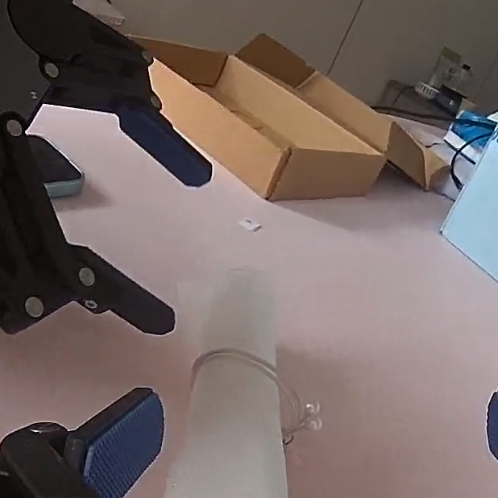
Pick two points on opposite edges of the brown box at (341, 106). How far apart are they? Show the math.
Physical size: about 30.2 cm
Opposite edges: (250, 42), (439, 176)
Size in pixels = sqrt((439 - 250)^2 + (176 - 42)^2) = 232 px
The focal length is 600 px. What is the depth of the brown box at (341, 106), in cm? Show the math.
Depth = focal length * physical size / size in pixels = 600 * 30.2 / 232 = 78.1 cm
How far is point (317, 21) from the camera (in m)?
2.17
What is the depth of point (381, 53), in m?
2.52
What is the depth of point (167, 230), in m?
0.41
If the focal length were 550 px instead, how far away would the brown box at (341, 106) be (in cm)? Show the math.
Depth = focal length * physical size / size in pixels = 550 * 30.2 / 232 = 71.6 cm
